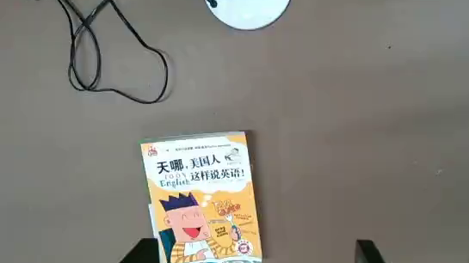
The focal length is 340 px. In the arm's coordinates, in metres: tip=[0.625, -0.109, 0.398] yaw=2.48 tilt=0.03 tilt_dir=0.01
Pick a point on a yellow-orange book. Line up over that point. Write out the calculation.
Yellow-orange book: pixel (200, 179)
Spot straight below the gripper: (282, 130)
Gap right in the image ≈ -0.137 m
Gap up in the image ≈ -0.080 m
Image right, in the arm's axes = (cos(yaw), sin(yaw)) = (cos(2.48), sin(2.48)) = (-0.789, 0.614)
Image up, in the arm's axes = (-sin(yaw), cos(yaw)) = (-0.614, -0.789)
Move = gap right × image right + gap up × image up = -0.137 × (-0.789, 0.614) + (-0.080) × (-0.614, -0.789) = (0.157, -0.021) m
Goal = tip + move = (0.625, -0.109) + (0.157, -0.021) = (0.782, -0.130) m
Distance to move = √(0.157² + (-0.021)²) = 0.158 m
Lined up to begin with (within 0.02 m)? 0.158 ≥ 0.02, so no
